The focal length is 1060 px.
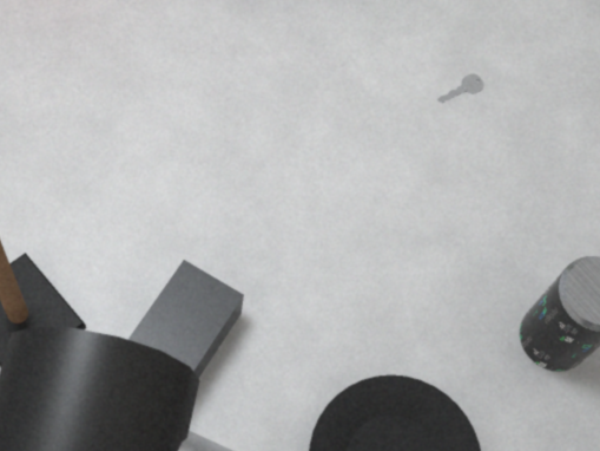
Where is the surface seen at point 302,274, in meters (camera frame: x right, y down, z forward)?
(0.002, 0.045, 0.973)

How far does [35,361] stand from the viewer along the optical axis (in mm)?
435

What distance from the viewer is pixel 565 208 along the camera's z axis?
1.029 meters

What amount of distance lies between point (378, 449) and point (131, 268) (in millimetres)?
272

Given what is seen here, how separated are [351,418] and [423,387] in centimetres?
6.9

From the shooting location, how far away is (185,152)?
1012 millimetres

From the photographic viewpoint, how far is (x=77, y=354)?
43.1 centimetres

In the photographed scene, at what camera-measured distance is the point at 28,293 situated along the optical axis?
924 mm

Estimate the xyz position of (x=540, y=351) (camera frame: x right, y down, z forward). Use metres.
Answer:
(0.212, 0.111, 0.931)

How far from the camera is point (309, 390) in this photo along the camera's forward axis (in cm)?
92.8

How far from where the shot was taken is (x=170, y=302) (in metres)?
0.899

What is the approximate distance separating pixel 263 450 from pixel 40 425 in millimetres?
501

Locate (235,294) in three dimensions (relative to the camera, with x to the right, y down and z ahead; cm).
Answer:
(-5.5, 5.9, 90.8)

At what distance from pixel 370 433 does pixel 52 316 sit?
29.2cm

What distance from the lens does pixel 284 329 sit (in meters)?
0.949

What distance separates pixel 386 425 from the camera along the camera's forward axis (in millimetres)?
918
